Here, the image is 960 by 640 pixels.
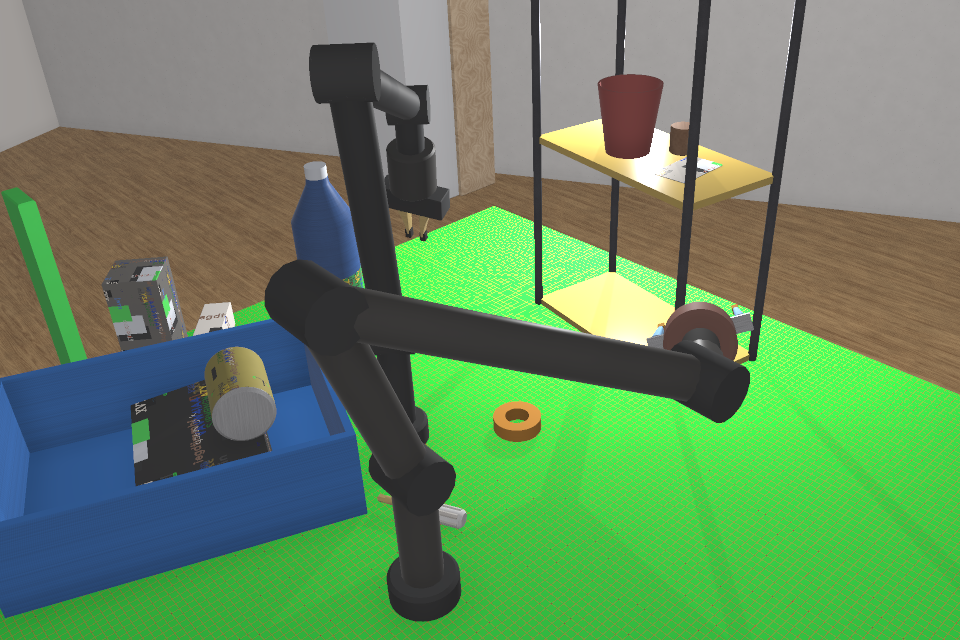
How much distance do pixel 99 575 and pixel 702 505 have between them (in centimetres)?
68.5

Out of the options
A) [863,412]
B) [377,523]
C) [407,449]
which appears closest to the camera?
[407,449]

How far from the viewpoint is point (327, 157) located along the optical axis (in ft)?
14.832

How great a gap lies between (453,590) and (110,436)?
0.572 m

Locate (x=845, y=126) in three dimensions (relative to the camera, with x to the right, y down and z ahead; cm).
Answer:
(146.1, -77.4, 353.8)

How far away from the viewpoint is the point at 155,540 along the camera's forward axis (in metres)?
0.968

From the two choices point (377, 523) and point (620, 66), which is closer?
point (377, 523)

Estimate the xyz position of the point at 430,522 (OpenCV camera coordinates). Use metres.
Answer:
(-0.049, 0.199, 0.871)

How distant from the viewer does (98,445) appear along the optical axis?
3.906 ft

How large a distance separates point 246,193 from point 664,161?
128.48 inches

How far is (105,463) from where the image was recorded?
3.797 feet

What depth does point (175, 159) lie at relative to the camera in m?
4.597

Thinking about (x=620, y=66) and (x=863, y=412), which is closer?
(x=863, y=412)

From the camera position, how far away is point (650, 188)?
3.728 feet

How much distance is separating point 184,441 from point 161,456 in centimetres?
3.2

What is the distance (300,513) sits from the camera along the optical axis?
40.26 inches

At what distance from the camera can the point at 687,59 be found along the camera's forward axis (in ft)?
11.936
